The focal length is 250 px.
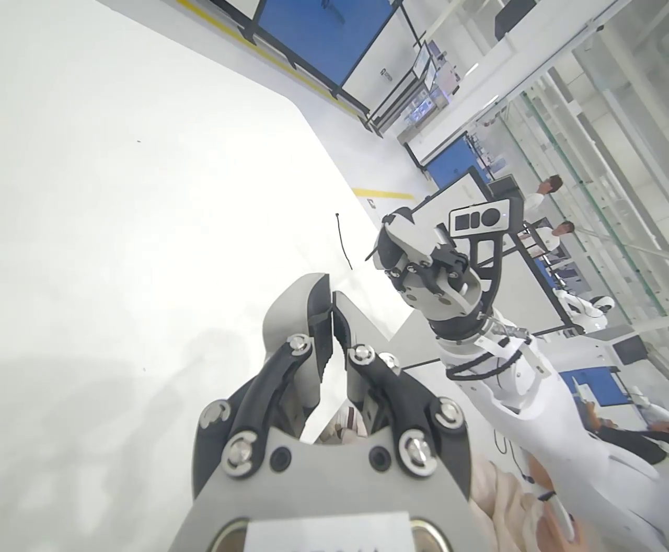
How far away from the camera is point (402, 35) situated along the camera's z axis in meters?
2.422

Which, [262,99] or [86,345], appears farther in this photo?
[262,99]

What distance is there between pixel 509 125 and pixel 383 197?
313.1 centimetres

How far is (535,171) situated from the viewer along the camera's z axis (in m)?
3.646

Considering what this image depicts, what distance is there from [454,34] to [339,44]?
266.0cm

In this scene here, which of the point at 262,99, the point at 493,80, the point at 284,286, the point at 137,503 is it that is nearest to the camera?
the point at 137,503

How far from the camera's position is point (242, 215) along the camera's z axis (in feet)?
0.979

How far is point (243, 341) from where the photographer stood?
0.229 meters

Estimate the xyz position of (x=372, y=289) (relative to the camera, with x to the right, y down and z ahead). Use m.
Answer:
(0.077, -0.003, 0.431)

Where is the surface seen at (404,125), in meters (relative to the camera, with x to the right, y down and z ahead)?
(1.181, -2.674, 3.752)

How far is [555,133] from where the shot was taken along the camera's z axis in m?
3.390

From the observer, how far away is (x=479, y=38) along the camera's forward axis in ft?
10.690

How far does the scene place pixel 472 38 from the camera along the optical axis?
330.4 centimetres

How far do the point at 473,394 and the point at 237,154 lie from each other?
447mm

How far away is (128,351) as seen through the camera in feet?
0.552

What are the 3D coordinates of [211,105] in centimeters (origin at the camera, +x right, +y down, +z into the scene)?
(-17.7, -27.5, 34.5)

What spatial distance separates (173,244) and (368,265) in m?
0.324

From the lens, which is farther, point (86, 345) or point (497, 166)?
point (497, 166)

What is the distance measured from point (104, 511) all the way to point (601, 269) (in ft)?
17.909

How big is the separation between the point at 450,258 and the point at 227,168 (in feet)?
0.985

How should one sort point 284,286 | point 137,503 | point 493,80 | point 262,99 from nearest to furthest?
point 137,503
point 284,286
point 262,99
point 493,80

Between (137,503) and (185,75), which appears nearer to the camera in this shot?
(137,503)

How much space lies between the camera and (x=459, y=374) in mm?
266
